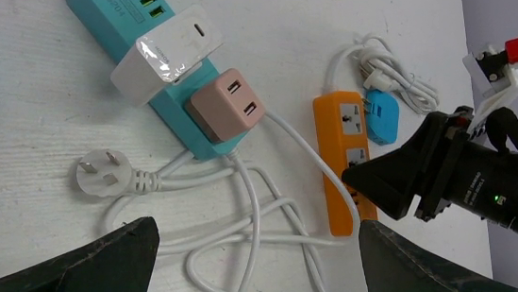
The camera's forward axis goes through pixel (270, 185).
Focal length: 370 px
vector from the fingertips to the white charger, camera axes (x right, y down, z forward), in m?
Answer: (-0.052, -0.094, 0.062)
